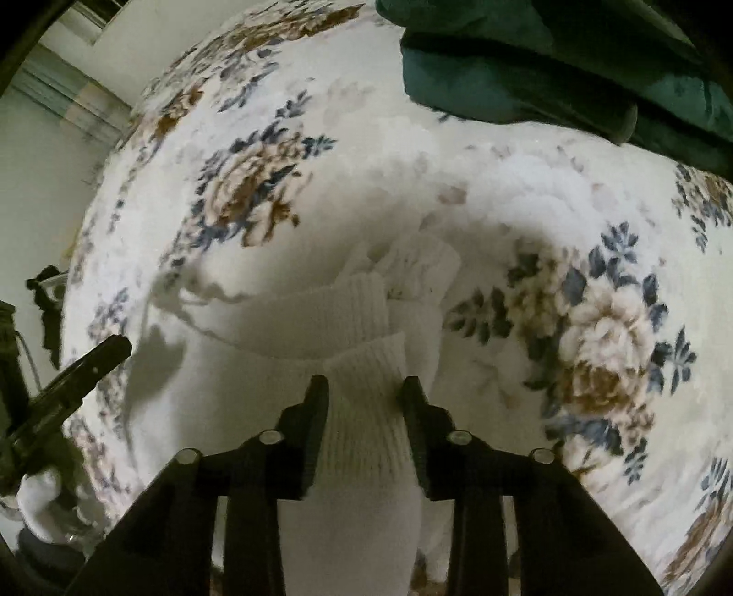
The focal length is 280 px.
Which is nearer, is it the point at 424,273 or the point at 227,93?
the point at 424,273

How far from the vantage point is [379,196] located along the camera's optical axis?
188 mm

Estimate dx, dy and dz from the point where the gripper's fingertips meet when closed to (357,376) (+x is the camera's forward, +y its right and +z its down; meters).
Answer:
(0.001, -0.004, -0.007)

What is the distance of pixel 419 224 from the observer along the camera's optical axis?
0.176 meters

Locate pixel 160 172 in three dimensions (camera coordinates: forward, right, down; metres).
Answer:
(0.298, -0.296, -0.207)

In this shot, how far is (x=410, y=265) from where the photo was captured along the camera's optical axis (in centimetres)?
15.6

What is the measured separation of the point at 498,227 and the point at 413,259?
0.063 metres

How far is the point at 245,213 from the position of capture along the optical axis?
22.3 cm

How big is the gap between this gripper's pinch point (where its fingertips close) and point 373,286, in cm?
5.4

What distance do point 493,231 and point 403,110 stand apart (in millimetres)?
136

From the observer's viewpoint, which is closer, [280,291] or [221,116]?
[280,291]

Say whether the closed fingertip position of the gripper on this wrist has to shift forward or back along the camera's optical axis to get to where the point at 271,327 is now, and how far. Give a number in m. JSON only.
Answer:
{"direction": "forward", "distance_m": 0.047}

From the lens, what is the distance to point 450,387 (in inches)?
6.07

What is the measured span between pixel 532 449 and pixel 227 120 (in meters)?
0.450

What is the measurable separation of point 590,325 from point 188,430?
0.985ft

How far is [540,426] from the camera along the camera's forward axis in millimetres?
135

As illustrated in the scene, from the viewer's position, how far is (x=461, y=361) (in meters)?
0.155

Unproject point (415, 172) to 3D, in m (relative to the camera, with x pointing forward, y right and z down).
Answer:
(0.184, 0.038, -0.101)

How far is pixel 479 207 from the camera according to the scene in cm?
16.7

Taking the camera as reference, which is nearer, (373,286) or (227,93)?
(373,286)

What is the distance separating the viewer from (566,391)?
0.438 feet

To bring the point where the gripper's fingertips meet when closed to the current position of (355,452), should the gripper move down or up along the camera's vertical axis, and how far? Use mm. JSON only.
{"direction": "down", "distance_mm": 27}

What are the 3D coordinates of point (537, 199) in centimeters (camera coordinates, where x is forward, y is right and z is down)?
(15.6, 12.0, -7.8)

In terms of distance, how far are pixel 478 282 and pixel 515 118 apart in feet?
0.481

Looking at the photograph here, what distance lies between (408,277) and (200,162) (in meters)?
0.300
